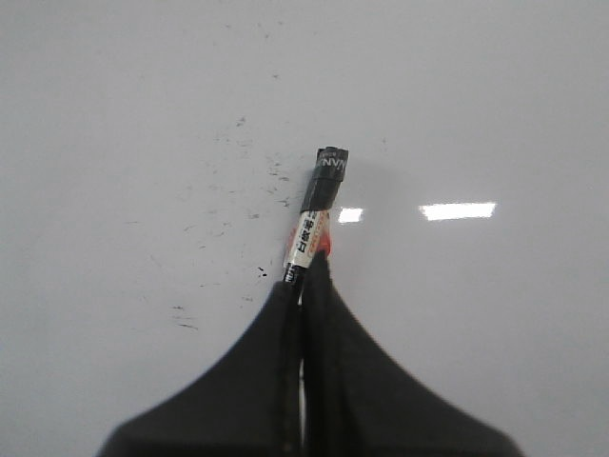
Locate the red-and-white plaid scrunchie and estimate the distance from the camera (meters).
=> Red-and-white plaid scrunchie not visible
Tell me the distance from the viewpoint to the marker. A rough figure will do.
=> 0.30 m
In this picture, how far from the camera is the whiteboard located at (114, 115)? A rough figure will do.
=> 0.33 m
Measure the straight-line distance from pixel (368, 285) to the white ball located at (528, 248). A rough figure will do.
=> Not in the image
